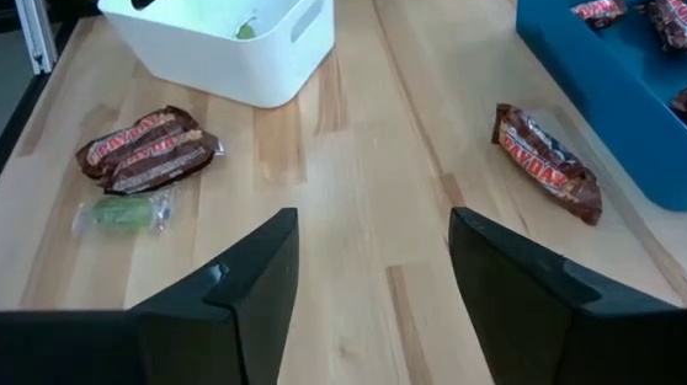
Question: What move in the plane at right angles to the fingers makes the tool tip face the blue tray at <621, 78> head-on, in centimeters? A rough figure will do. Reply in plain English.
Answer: The offset is 17 centimetres right and 1 centimetre up.

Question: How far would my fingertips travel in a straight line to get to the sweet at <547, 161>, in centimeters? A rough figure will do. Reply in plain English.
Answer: Around 21 centimetres to the sweet at <547, 161>.

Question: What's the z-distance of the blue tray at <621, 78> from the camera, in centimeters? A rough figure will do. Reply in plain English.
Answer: Looks like 27 centimetres.

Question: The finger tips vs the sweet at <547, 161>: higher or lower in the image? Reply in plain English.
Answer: The finger tips are lower in the image.

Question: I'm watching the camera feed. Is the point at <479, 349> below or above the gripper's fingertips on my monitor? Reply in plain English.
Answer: The point at <479, 349> appears below the gripper's fingertips in the picture.

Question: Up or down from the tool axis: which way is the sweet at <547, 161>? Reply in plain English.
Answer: In the end effector's frame, the vertical direction toward the sweet at <547, 161> is down.

